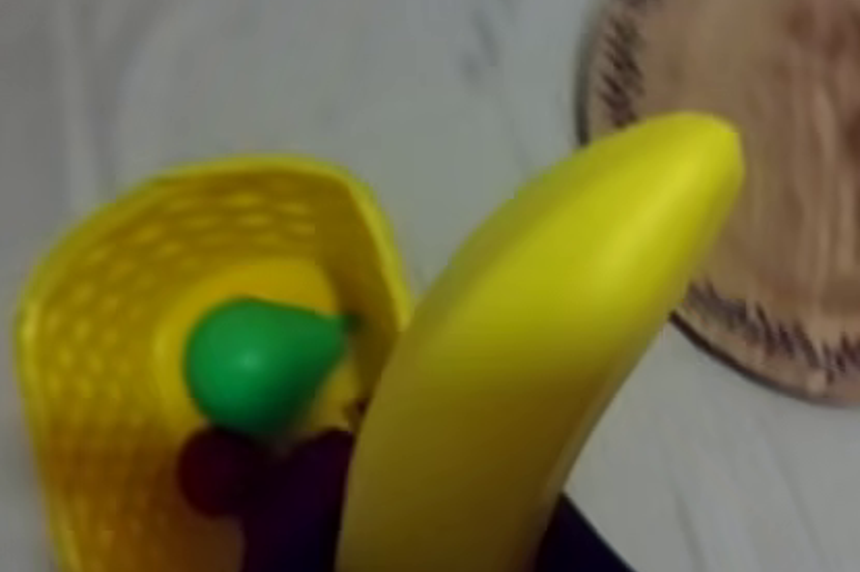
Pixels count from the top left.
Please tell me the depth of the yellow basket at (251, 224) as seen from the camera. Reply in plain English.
The distance between the lens and the yellow basket at (251, 224) is 397 millimetres.
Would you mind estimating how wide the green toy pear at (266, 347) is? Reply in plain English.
The physical width of the green toy pear at (266, 347) comes out to 69 millimetres.
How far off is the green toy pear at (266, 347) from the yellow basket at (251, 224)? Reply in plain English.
The segment joining the yellow basket at (251, 224) and the green toy pear at (266, 347) has a length of 62 millimetres.
